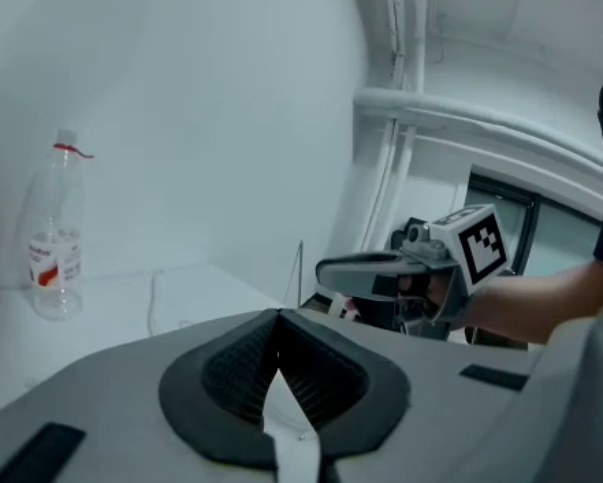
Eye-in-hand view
Question: Straight-line distance, point (170, 137) to point (99, 164)? I need it in cm. Tell me briefly.
Answer: Roughly 17.7 centimeters in a straight line.

Question: Estimate the distance from the camera to point (190, 129). I need it in cm. Tell me briefly.
Answer: Its depth is about 42.9 centimeters.

Question: Between point (172, 219) and point (231, 185), what's the distance? I need it in cm. Tell me briefly.
Answer: approx 23.6 centimeters

Question: Farther one, point (99, 164) or point (460, 185)? Tell me briefly.
Answer: Point (460, 185) is the more distant one.

Question: Assess if point (170, 137) is at a larger distance from the camera than point (172, 219). Write 1 for yes and 0 for no.
Answer: 0

Question: Which is closer to the camera if you compare point (380, 96) and point (231, 185)? Tell me briefly.
Answer: Point (231, 185) is the nearer one.

